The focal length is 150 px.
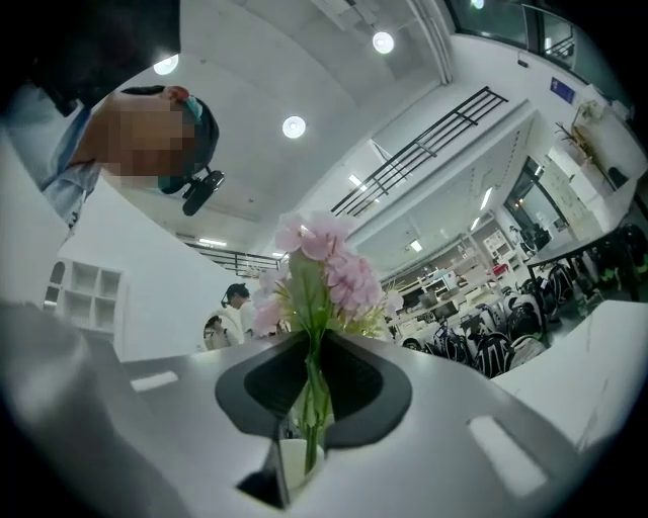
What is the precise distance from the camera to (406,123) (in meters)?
2.811

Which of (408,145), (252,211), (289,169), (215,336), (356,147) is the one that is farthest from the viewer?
(252,211)

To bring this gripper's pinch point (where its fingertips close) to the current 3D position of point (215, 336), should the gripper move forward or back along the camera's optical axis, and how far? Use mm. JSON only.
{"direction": "forward", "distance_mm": 1431}

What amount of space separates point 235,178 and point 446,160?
570.3cm

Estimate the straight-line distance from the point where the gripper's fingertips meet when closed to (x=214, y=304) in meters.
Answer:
2.250

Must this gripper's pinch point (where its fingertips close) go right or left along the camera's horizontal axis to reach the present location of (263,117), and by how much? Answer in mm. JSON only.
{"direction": "left", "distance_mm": 1502}

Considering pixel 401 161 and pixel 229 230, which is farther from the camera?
pixel 229 230

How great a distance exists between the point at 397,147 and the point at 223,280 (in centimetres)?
453.7

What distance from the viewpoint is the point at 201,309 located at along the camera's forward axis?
1.596 metres

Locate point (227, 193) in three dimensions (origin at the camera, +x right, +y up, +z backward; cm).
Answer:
(-336.2, 223.9, -483.8)

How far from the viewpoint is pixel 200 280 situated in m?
1.776

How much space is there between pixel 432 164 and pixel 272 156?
14.087 ft

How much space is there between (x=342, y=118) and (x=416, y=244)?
161.68 inches

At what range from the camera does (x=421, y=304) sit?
2.341m

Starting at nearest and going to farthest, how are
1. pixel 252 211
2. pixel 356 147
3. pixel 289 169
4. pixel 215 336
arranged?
pixel 215 336, pixel 356 147, pixel 289 169, pixel 252 211

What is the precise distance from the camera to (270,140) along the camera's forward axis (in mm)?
3734

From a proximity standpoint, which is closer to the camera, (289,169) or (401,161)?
(401,161)

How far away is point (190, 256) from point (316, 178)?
155.95 inches

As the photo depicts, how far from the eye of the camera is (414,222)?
3085 mm

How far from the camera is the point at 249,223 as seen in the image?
244.83 inches

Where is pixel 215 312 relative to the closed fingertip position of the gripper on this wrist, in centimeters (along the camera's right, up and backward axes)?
(-136.3, -68.7, -159.9)

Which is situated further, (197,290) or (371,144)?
(371,144)

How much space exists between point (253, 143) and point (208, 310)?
4.492 meters

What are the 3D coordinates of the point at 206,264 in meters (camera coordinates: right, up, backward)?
(-1.677, -0.134, -1.948)

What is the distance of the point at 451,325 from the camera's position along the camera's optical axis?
1.660 metres

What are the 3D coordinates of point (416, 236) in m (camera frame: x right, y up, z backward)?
(2.734, 0.548, -3.916)

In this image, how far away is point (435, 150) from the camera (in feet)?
7.601
